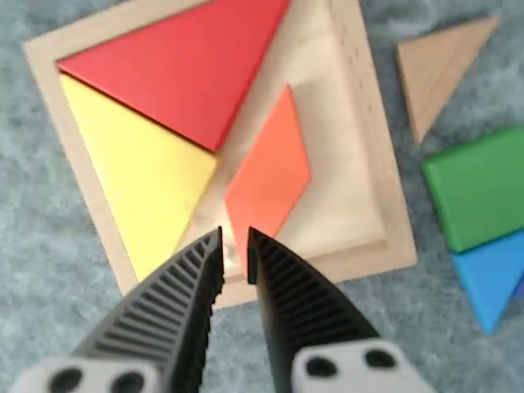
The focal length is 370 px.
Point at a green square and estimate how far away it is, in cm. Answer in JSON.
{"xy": [479, 183], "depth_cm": 13.2}
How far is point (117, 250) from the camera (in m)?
0.155
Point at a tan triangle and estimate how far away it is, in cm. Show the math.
Position in the image: (439, 70)
Edges: (399, 43), (458, 81)
Span in the image = √((458 - 399)² + (81 - 43)²) = 70 px
Real span ≈ 2.4 cm
Depth = focal length · real span / span in the image = 370 · 2.4 / 70 = 12.7 cm
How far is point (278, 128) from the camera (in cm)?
14.0
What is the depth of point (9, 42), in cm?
15.0
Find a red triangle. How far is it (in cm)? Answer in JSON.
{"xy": [180, 70], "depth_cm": 13.5}
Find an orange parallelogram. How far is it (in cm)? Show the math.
Position in the image: (273, 160)
Edges: (240, 166), (298, 200)
Span in the image = √((298 - 240)² + (200 - 166)²) = 67 px
Real span ≈ 2.6 cm
Depth = focal length · real span / span in the image = 370 · 2.6 / 67 = 14.4 cm
